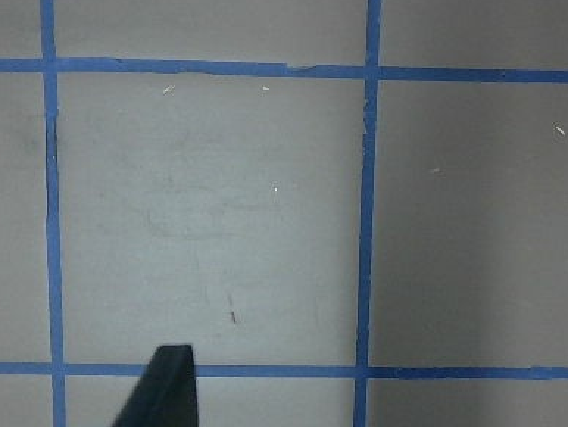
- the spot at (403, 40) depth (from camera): 507 mm.
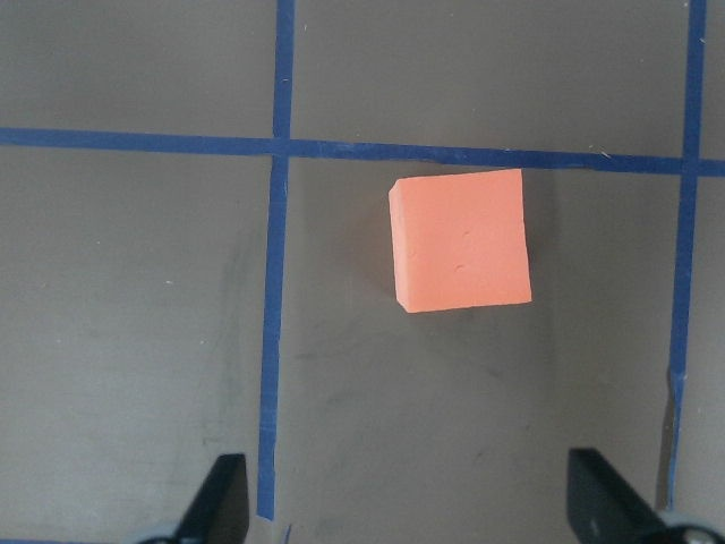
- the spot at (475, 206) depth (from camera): 241 mm.
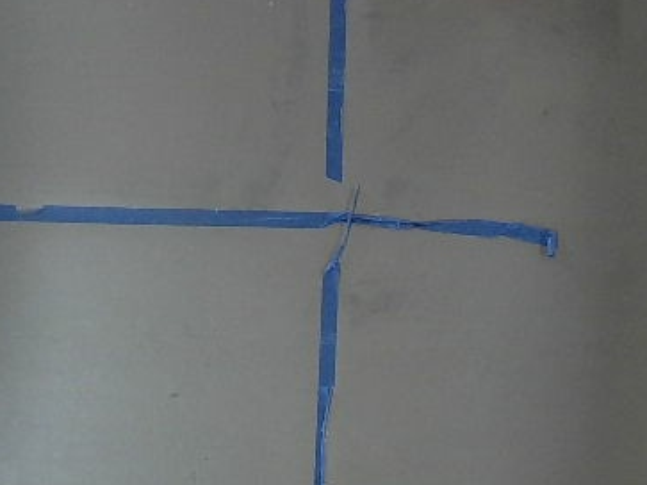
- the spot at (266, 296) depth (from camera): 497 mm.
